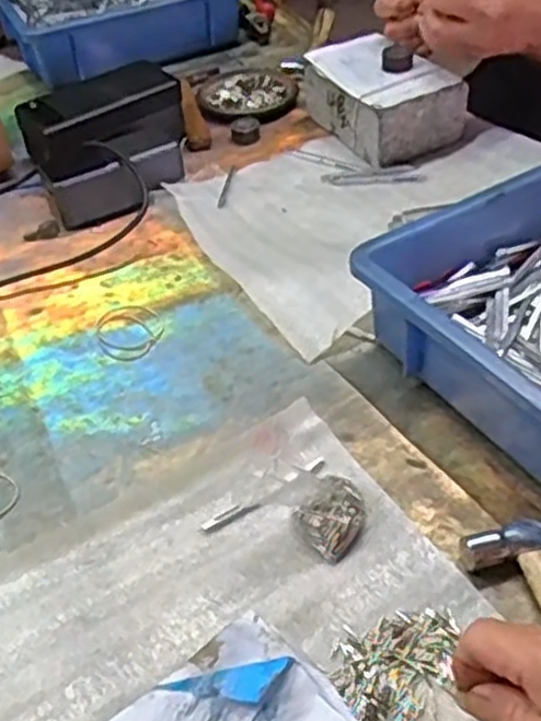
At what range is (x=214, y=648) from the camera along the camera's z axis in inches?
14.69

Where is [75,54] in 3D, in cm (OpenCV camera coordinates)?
(-22.2, -34.8, 90.1)

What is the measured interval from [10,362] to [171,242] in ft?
0.61

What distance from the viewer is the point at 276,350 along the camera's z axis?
592 mm

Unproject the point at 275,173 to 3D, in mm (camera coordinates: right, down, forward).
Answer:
(4, -178, 765)

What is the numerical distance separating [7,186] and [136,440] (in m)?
0.36

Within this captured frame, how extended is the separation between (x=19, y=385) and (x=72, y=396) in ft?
0.14

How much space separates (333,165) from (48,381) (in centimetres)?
35.6

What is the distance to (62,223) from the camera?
0.72 m

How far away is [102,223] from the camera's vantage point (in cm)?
72.8

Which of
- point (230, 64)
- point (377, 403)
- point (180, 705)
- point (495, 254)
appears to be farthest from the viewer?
point (230, 64)

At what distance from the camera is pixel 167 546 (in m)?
0.47

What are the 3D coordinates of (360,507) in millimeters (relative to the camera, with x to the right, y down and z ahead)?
(53, 87, 474)

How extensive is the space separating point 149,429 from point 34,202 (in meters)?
0.32

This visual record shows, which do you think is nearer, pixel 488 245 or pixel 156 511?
pixel 156 511

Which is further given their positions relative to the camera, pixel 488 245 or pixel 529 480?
pixel 488 245

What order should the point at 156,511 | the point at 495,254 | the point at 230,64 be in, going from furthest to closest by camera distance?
the point at 230,64, the point at 495,254, the point at 156,511

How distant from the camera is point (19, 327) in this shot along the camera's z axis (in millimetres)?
623

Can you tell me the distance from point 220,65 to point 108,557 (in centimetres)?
65.5

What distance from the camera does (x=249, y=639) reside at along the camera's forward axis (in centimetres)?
37.4

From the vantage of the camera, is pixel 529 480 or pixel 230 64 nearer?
pixel 529 480

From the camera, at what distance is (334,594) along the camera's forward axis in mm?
444

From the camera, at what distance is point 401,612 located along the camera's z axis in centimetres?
43.0
